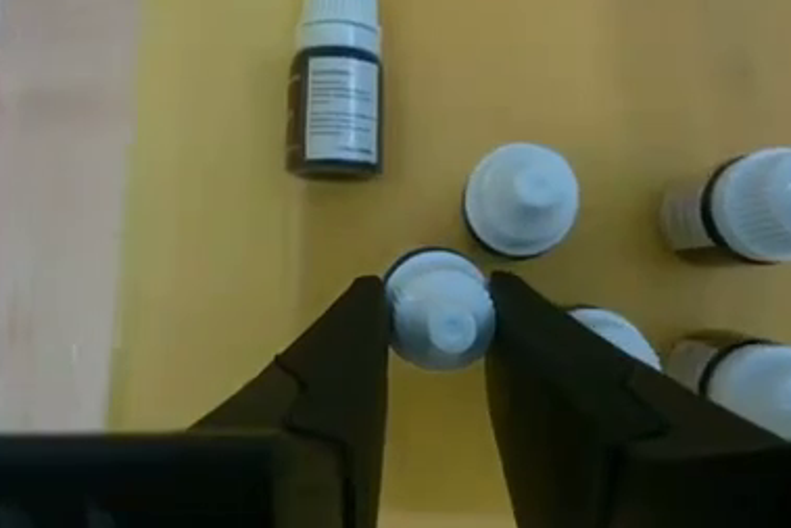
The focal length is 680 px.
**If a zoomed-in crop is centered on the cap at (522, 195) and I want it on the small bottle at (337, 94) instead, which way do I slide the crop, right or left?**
left

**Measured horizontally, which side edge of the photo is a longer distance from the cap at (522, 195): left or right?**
left

